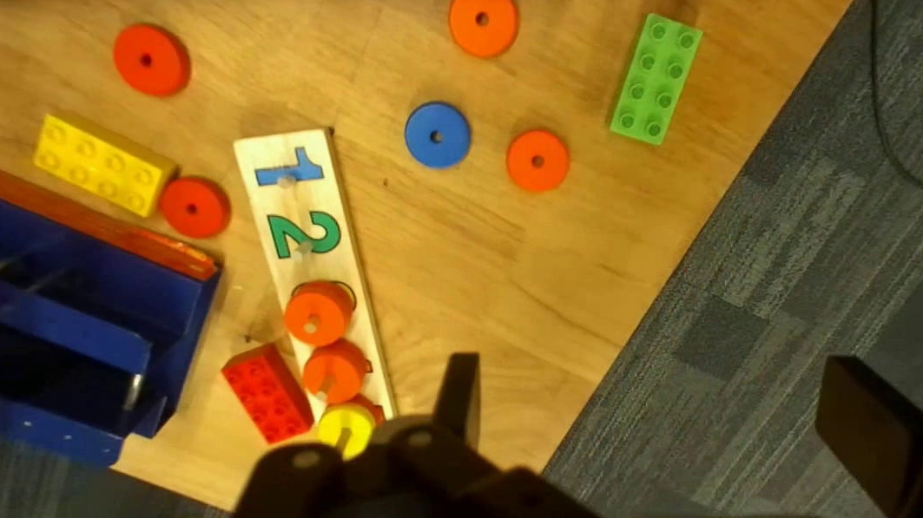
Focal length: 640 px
If a text caption were centered exactly between the blue disc located at (x=436, y=134) and the green brick located at (x=659, y=62), on which side of the caption would the green brick located at (x=659, y=62) be: right or left? Right.
Starting a slow downward pan at the top of the picture, which would a viewer see before the other: the blue disc located at (x=436, y=134) or the yellow disc located at (x=346, y=424)? The blue disc.
If the yellow disc located at (x=346, y=424) had been mistakenly moved to exactly where the green brick located at (x=659, y=62) is, which way would it need to go back in the image, right or left? Left.
If the image were displayed upside down on a monitor, which of the yellow disc located at (x=346, y=424) or the green brick located at (x=659, y=62) would a viewer see further up the screen? The yellow disc.
